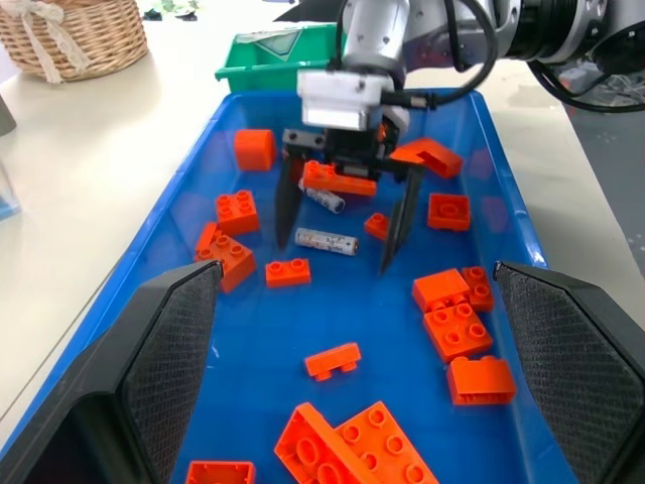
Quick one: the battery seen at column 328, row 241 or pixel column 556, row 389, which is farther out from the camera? battery seen at column 328, row 241
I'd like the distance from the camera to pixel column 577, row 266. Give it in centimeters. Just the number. 27.2
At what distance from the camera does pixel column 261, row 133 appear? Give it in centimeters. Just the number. 35.9
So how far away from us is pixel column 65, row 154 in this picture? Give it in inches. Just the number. 17.2
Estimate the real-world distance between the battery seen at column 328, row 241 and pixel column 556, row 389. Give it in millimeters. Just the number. 213
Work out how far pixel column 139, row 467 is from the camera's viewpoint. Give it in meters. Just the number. 0.062
